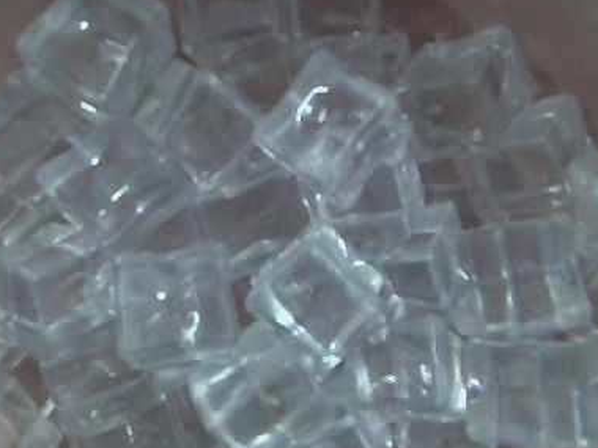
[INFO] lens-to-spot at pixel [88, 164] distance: 15.4 centimetres
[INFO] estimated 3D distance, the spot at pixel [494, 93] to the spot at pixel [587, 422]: 7.3 centimetres
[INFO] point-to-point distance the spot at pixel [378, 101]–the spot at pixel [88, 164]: 6.4 centimetres
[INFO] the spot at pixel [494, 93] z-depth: 15.9 centimetres
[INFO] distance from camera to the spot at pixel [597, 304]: 16.5 centimetres
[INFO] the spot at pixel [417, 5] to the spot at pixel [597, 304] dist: 7.6 centimetres
